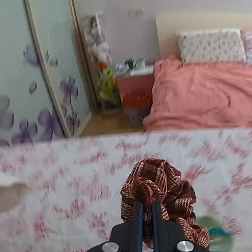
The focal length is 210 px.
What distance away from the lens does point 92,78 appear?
2462 mm

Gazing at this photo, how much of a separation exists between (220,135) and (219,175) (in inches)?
4.55

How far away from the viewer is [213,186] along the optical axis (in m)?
0.271

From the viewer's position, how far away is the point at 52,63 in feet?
5.703

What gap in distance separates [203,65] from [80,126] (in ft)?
4.624

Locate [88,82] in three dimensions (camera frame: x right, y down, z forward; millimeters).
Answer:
(-461, -534, 2452)

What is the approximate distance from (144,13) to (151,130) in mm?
1625

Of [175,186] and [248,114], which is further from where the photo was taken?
[248,114]

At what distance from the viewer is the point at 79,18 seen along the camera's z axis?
7.141ft

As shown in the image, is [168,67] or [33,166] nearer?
[33,166]

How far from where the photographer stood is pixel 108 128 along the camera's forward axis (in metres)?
2.147

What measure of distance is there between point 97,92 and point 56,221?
7.786 ft

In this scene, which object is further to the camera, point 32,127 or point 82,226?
point 32,127

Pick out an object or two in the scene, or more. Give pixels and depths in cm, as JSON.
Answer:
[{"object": "brown-and-cream checked fabric scrunchie", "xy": [166, 193], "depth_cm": 13.2}]

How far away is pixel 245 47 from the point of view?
1785mm

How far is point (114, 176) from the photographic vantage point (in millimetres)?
338

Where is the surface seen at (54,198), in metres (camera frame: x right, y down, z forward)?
(-0.122, 0.117, 0.316)

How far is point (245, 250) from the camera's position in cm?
17.1
